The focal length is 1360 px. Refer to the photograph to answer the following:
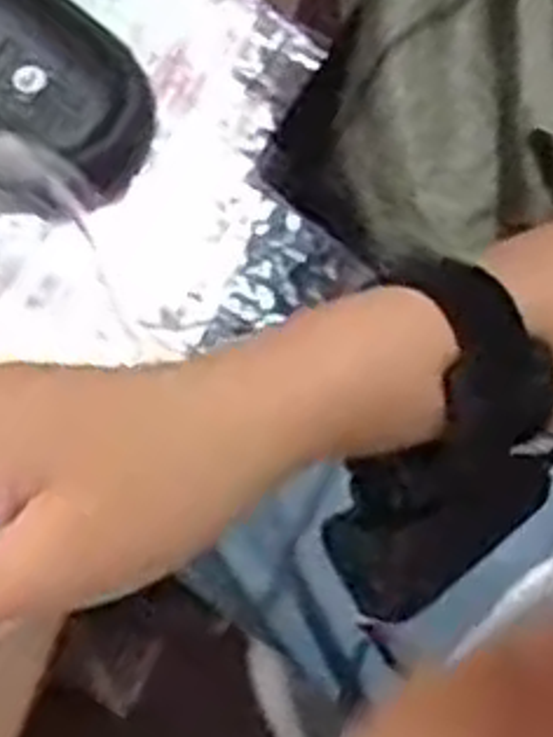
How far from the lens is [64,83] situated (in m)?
0.55

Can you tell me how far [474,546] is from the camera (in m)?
0.40

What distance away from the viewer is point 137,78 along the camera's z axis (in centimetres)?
56.5

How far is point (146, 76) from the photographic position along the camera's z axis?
22.40 inches

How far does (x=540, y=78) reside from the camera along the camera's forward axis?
2.134 ft

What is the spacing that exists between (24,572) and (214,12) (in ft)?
1.12

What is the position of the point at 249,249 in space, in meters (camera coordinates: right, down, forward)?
(-0.011, -0.049, 0.552)

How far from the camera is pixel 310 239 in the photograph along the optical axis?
560 millimetres

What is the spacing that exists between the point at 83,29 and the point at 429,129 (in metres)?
0.23

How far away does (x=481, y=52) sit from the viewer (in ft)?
2.46

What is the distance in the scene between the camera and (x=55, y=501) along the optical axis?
313 millimetres

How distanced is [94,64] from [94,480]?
288 mm

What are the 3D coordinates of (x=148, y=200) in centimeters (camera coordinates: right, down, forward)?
(-5.2, -6.9, 55.2)

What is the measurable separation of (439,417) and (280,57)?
0.897ft

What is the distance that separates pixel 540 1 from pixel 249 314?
232mm

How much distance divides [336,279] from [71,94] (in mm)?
134

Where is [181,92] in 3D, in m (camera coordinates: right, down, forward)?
(-0.041, -0.119, 0.574)

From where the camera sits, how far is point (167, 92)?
571 millimetres
